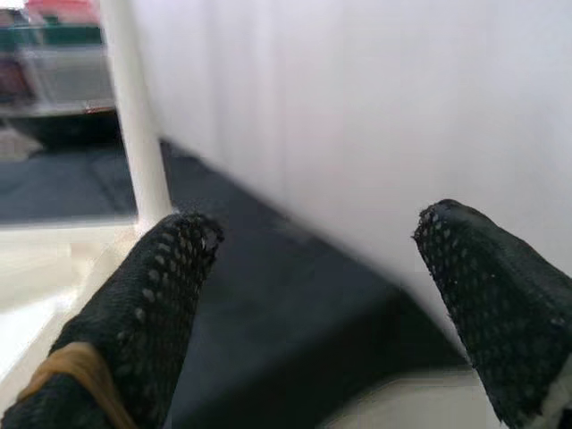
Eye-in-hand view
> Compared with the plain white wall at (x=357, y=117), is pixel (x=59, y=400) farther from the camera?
No
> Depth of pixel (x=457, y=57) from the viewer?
It's roughly 30.5 cm from the lens.
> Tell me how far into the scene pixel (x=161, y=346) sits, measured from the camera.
Pixel (x=161, y=346) sits about 6.6 cm away.
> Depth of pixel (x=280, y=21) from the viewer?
46.5 cm or so.
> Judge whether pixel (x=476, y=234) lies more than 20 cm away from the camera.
No
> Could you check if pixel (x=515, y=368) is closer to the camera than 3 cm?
No
